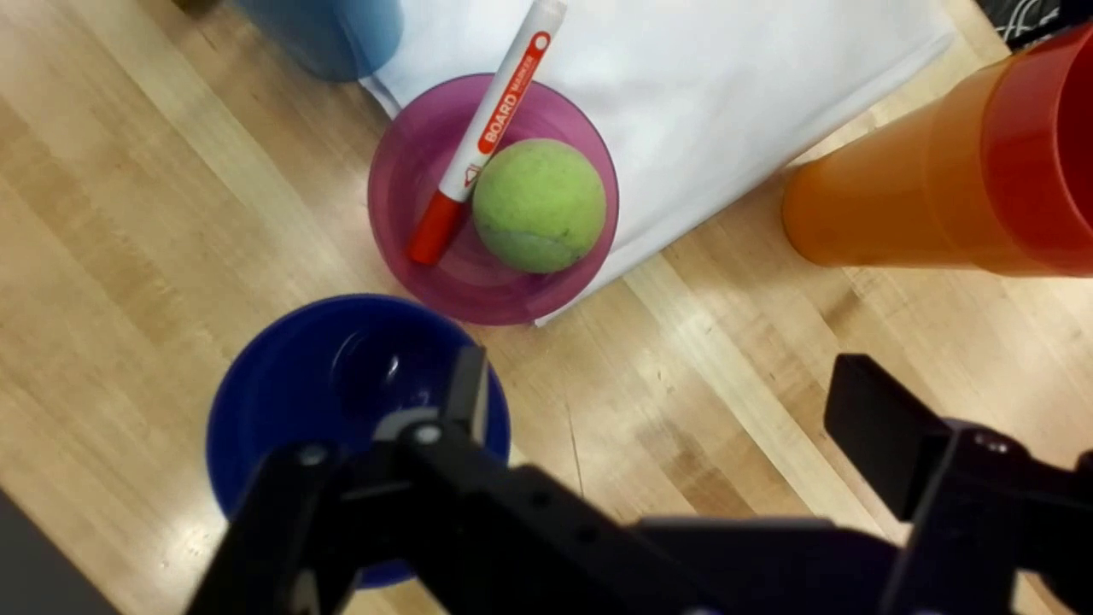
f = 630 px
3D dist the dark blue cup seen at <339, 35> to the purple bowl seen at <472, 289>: 0.13 m
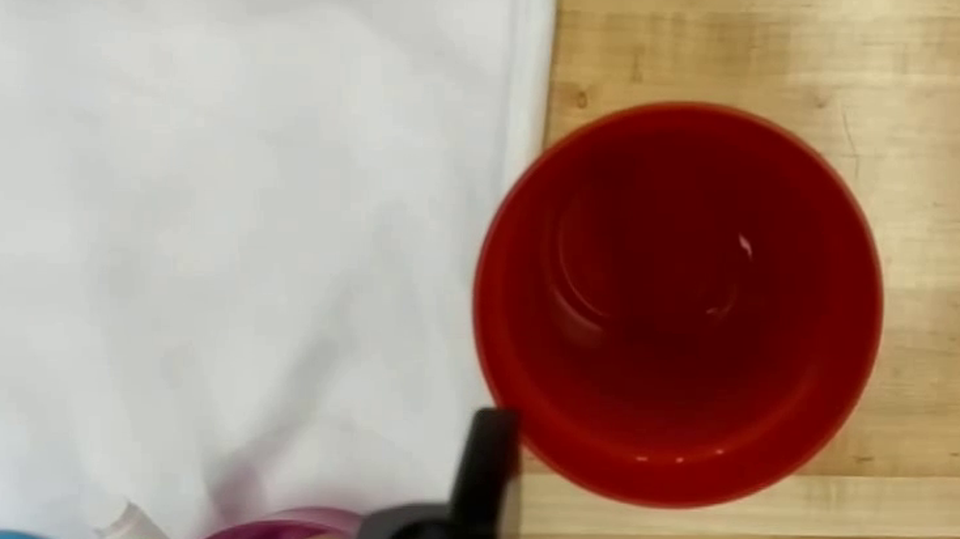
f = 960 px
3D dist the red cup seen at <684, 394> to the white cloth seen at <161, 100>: 0.23 m
